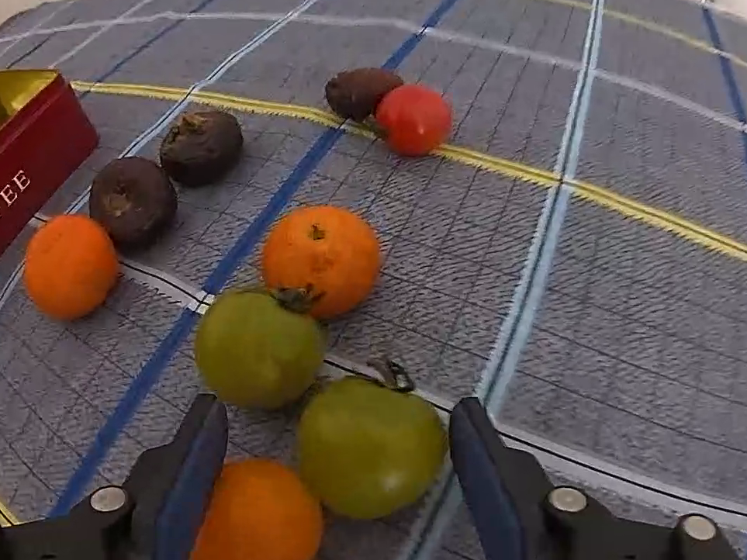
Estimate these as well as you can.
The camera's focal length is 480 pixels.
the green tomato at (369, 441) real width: 0.035 m
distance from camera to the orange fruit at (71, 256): 0.154 m
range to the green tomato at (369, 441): 0.103 m
